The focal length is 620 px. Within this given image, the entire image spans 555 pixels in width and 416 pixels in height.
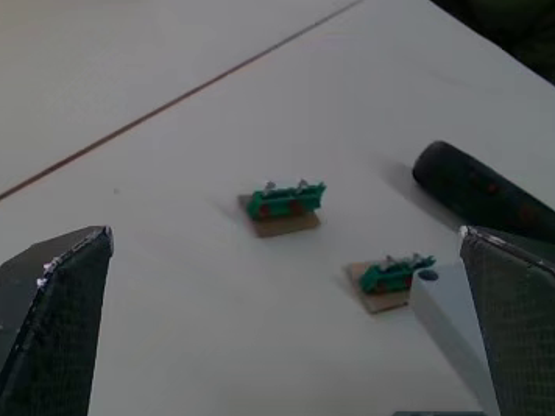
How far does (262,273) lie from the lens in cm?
30.7

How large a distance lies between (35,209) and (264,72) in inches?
8.52

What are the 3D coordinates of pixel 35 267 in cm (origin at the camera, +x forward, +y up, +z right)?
(7.5, -0.7, -3.0)

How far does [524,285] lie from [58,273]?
2.41 inches

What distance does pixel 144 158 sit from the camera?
323mm

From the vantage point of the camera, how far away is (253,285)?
0.980 ft

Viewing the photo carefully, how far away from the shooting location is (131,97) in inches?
13.92

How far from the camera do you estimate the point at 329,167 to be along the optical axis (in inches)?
15.46

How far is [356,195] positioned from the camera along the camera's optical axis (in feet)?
1.266

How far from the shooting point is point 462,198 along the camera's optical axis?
401 millimetres

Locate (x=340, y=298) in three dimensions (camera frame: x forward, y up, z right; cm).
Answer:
(32.0, -4.6, 3.2)

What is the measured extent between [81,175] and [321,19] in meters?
0.324

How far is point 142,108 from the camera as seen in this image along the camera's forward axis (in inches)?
13.82

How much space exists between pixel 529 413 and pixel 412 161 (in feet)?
1.228

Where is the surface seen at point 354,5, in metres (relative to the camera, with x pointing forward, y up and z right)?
(0.627, 0.206, 0.078)

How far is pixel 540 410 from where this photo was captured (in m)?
0.081

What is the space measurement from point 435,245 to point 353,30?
258mm
